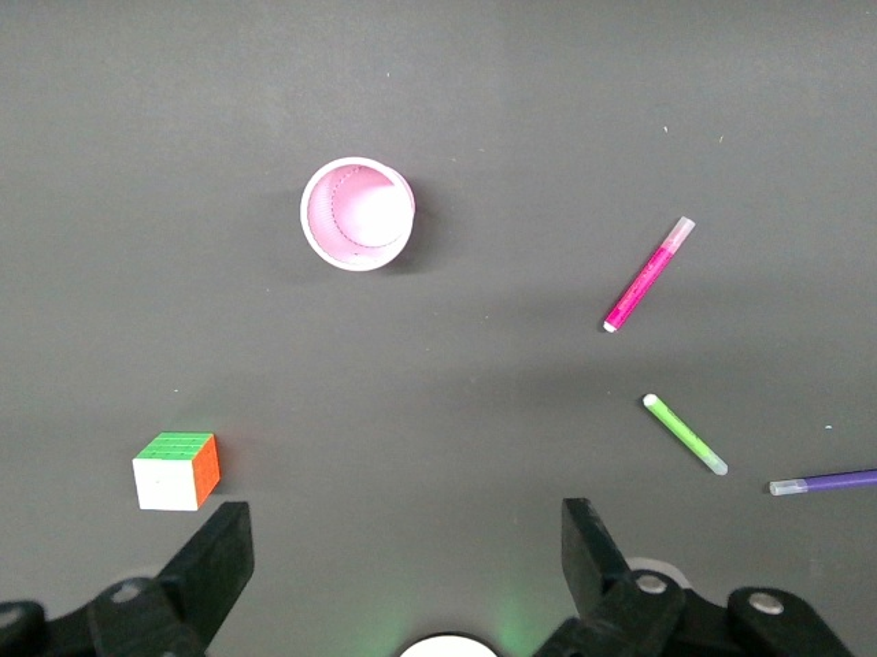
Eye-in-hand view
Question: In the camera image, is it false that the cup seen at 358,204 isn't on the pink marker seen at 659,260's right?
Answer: No

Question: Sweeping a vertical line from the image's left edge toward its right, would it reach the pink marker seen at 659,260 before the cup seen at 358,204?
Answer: No

